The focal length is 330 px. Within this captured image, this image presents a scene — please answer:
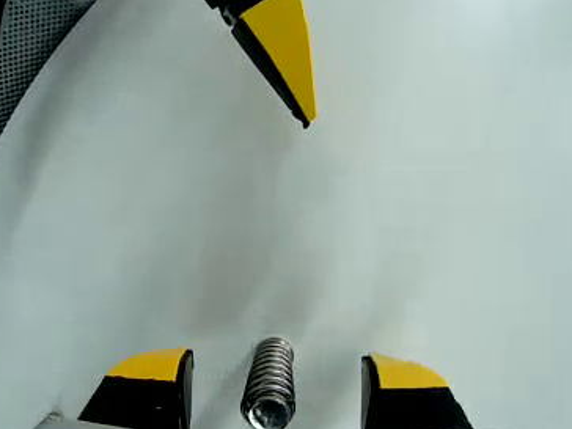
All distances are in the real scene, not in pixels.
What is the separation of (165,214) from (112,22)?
0.411ft

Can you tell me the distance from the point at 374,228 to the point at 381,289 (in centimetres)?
2.8

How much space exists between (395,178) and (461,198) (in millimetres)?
37

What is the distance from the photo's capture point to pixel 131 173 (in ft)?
0.477

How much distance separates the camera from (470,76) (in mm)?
156

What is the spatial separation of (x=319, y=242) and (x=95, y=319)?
0.114 meters

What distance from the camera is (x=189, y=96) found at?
15.0 centimetres

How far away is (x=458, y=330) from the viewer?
0.140m

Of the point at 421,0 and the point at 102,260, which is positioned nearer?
the point at 102,260

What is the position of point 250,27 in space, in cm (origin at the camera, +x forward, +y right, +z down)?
(9.1, -1.0, -5.7)

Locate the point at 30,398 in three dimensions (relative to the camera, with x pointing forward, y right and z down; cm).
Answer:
(12.9, -14.5, 11.1)

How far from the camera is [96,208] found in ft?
0.470

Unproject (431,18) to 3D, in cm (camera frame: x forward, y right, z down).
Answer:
(16.0, 8.9, -11.5)

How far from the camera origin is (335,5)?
0.159m

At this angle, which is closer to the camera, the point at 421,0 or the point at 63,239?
the point at 63,239

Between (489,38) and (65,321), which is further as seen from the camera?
(489,38)

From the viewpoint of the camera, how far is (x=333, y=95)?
0.499 feet

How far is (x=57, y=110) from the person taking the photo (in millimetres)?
149

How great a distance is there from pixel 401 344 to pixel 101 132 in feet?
0.587

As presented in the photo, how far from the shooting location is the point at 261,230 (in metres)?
0.144

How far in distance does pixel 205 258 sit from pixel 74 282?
0.070 m
